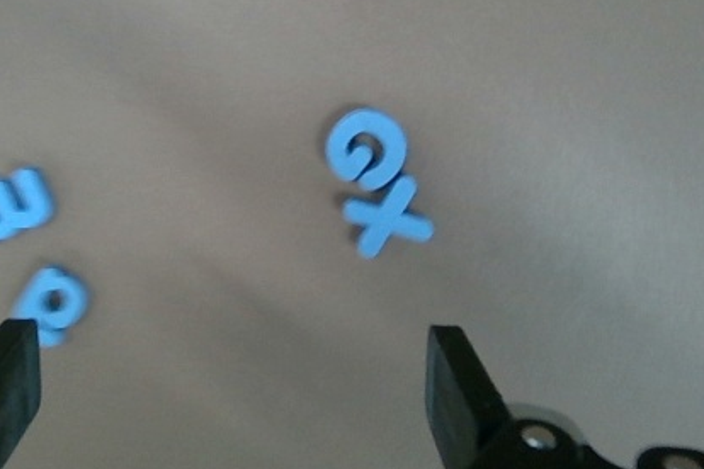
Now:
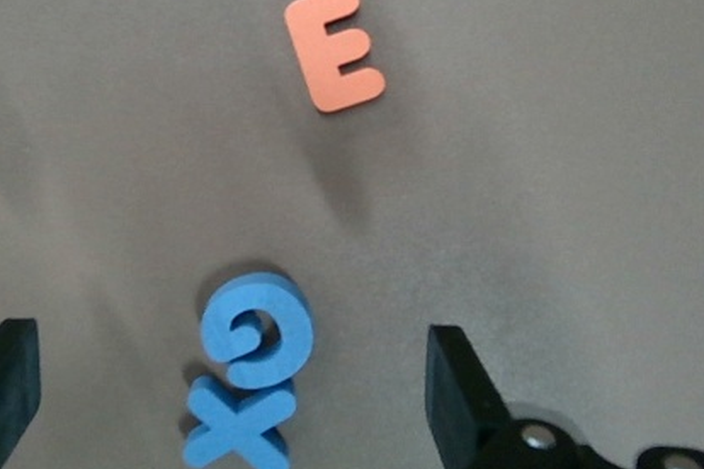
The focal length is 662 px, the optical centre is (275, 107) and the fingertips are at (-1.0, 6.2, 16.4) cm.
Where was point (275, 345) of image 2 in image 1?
[382, 151]
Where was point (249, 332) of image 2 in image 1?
[361, 150]
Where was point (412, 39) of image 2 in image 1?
out of view
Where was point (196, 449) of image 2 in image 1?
[368, 243]
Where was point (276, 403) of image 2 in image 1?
[401, 188]
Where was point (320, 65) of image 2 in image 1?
out of view
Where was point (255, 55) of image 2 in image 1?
out of view
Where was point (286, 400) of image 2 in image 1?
[407, 182]
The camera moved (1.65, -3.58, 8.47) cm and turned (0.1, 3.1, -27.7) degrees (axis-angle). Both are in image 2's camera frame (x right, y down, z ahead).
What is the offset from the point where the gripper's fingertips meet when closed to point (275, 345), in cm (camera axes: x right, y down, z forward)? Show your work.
Match in image 1: (382, 151)
Lens distortion: small
Corrected for the turn = (382, 151) rotated by (-0.1, -3.1, 27.7) degrees = (314, 188)
Disparity in y = 188 − 345 = -157 px
Pixels from centre = 188 − 107 = 81 px
Depth = (focal length × move down − pixels from centre × move ahead) / disparity = (662 × (-3.58) − 81 × 8.47) / (-157) = (-2369.96 − 686.07) / (-157) = -3056.03 / (-157) = 19.5 cm
Right of the camera = (x − centre x) × depth / focal length = (275 − 275) × 19.5 / 662 = 0.0 cm
Down from the camera = (y − centre y) × depth / focal length = (345 − 107) × 19.5 / 662 = 7.0 cm
Offset = (right, down, depth) − fingertips = (0.0, 7.0, 19.5) − (-1.0, 6.2, 16.4) = (1.0, 0.8, 3.1) cm
Between the fingers? no
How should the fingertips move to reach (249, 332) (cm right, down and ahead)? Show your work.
Match in image 1: (361, 150)
Lens distortion: small
Corrected for the turn = (361, 150) rotated by (-0.1, -3.1, 27.7) degrees = (296, 177)
Disparity in y = 177 − 332 = -155 px
Pixels from centre = 177 − 107 = 70 px
Depth = (focal length × move down − pixels from centre × move ahead) / disparity = (662 × (-3.58) − 70 × 8.47) / (-155) = (-2369.96 − 592.9) / (-155) = -2962.86 / (-155) = 19.1 cm
Right of the camera = (x − centre x) × depth / focal length = (249 − 275) × 19.1 / 662 = -0.8 cm
Down from the camera = (y − centre y) × depth / focal length = (332 − 107) × 19.1 / 662 = 6.5 cm
Offset = (right, down, depth) − fingertips = (-0.8, 6.5, 19.1) − (-1.0, 6.2, 16.4) = (0.2, 0.3, 2.7) cm
Between the fingers? no
